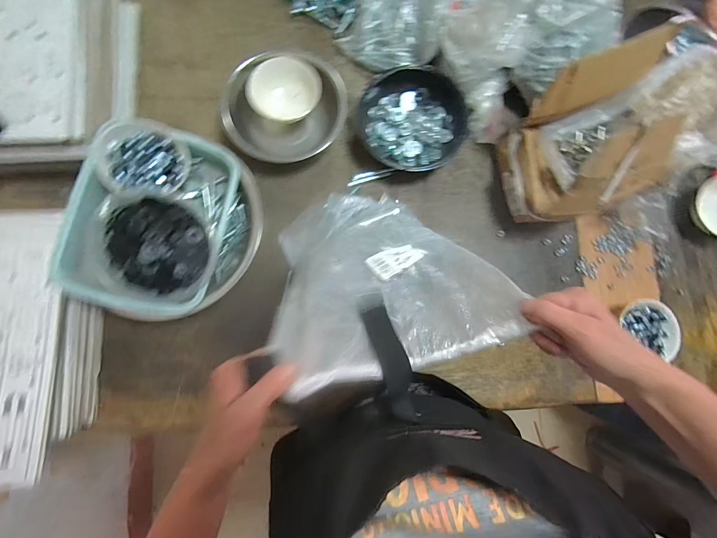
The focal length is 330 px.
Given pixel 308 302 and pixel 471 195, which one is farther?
pixel 471 195

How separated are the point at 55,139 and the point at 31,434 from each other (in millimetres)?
451

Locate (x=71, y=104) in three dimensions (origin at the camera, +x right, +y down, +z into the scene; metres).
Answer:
(-0.468, -0.267, 0.531)

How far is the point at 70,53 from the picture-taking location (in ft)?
1.761

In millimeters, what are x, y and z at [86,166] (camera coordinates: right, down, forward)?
(-422, -159, 507)

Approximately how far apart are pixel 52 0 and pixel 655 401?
952 millimetres

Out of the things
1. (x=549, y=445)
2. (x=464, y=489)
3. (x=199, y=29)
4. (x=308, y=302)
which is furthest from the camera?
(x=549, y=445)

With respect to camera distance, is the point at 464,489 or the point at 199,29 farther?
the point at 199,29

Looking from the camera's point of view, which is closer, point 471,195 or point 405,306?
point 405,306

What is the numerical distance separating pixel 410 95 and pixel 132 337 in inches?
29.38

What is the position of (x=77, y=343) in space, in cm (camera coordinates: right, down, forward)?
(-48.2, 12.8, 56.0)

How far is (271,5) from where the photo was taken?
0.694m

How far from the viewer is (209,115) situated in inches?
28.08

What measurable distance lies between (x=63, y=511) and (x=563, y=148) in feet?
4.348

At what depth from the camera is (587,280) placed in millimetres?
698

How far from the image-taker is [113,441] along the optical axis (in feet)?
2.948

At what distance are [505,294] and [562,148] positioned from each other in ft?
1.571

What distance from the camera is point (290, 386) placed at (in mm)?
279

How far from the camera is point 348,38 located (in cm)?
70.4

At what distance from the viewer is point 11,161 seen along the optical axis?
540mm

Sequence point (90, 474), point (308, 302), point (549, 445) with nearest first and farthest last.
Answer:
point (308, 302), point (90, 474), point (549, 445)

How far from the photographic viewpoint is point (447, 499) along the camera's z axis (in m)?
0.221

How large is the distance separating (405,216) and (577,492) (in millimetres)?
473
